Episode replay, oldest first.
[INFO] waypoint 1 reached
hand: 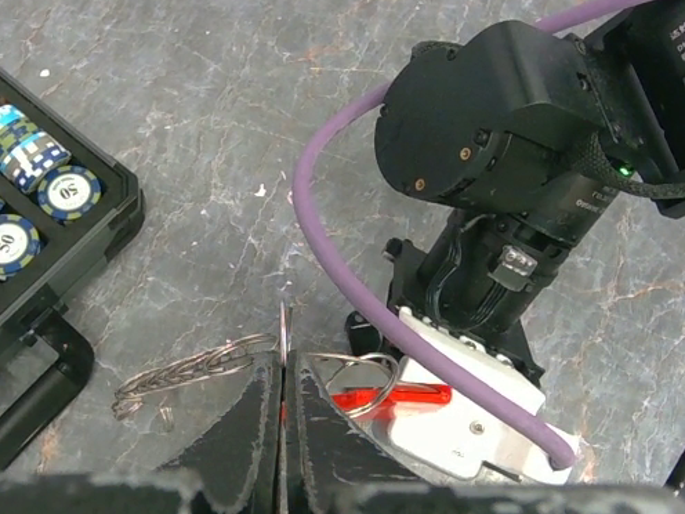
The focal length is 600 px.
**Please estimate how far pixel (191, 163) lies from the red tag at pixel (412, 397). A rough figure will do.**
292 millimeters

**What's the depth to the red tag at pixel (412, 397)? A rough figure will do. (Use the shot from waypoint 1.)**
234 millimeters

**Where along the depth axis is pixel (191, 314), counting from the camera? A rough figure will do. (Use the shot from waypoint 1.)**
413 millimeters

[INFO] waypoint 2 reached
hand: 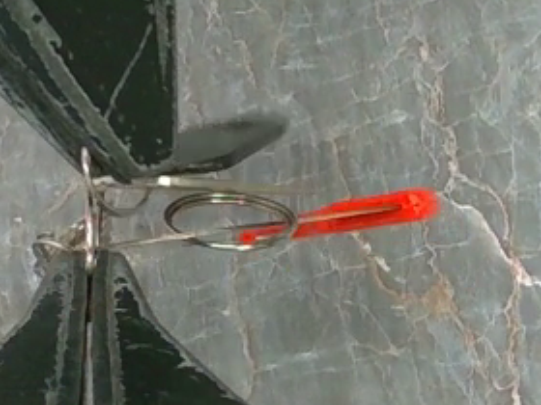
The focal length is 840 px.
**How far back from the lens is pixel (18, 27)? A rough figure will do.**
103 millimeters

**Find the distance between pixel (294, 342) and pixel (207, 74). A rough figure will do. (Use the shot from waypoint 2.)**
110 millimeters

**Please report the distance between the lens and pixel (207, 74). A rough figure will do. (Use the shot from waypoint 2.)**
338 millimeters

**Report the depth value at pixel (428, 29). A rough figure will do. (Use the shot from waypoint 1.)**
533 millimeters

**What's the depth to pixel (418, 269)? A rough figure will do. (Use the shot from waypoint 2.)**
306 millimeters

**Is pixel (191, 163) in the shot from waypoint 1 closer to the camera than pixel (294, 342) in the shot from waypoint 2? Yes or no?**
no

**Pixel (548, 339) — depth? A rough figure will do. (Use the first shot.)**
443 millimeters

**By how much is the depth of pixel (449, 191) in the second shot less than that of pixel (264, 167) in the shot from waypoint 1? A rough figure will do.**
157 millimeters

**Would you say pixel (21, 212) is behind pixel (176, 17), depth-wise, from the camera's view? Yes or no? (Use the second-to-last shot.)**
no

